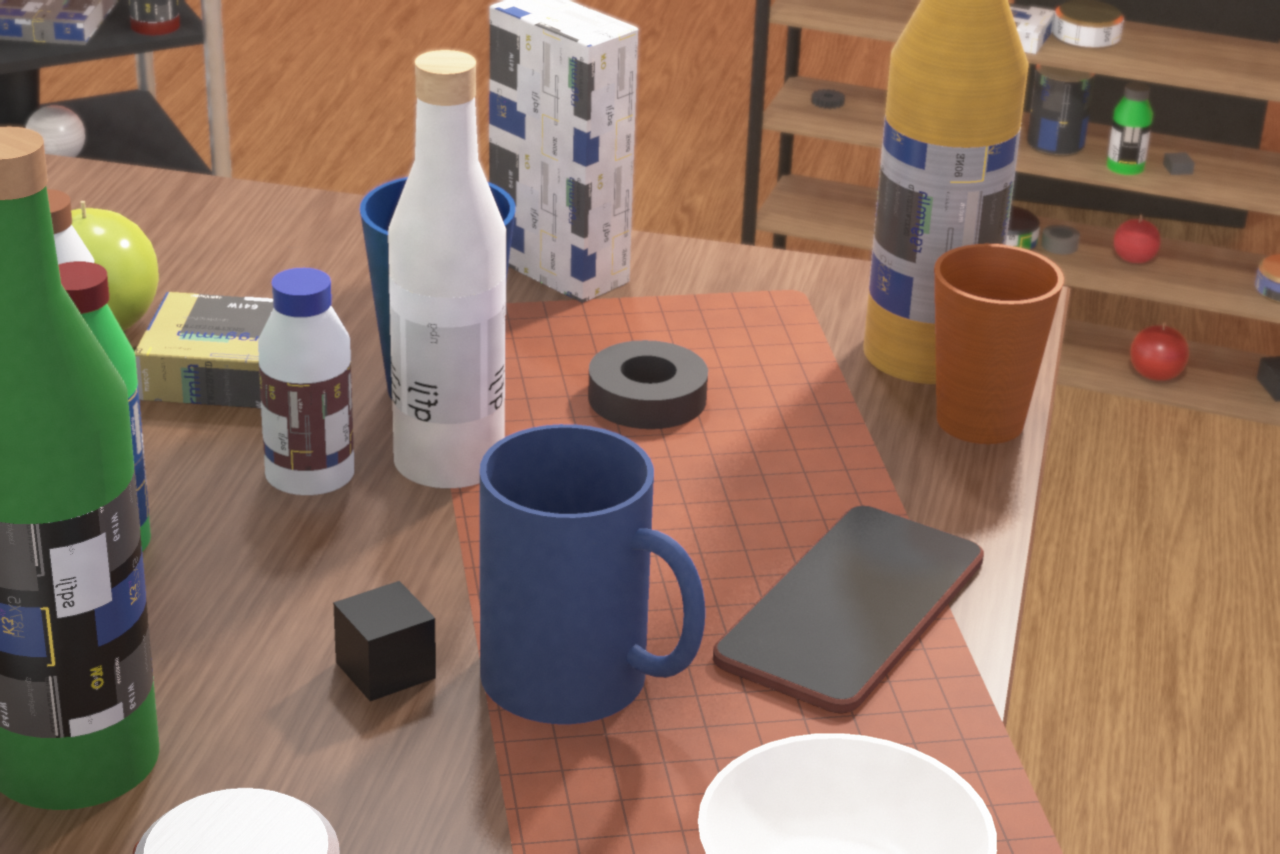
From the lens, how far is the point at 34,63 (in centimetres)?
255.2

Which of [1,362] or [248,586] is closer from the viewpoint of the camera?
[1,362]

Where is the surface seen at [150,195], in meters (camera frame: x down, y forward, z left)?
(-0.151, 1.565, 0.320)

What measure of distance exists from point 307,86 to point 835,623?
9.480ft

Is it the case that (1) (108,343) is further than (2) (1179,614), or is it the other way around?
(2) (1179,614)

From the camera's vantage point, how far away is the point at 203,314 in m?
1.368

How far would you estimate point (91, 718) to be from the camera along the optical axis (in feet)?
3.366

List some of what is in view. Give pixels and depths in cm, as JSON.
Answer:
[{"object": "cup", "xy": [991, 337], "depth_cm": 129.0}, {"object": "mug", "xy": [573, 575], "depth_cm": 106.5}]

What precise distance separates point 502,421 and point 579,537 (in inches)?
9.34

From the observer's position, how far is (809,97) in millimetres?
3196

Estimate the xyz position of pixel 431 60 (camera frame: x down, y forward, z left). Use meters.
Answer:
(-0.181, 1.183, 0.103)

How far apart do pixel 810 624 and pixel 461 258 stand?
0.832 ft

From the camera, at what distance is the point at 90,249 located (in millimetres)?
1358

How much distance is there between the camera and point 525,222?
1.467 m

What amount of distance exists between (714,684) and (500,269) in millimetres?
247

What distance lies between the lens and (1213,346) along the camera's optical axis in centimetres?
325.3

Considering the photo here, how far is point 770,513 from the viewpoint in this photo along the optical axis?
4.154ft

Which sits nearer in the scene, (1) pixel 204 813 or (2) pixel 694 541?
(1) pixel 204 813
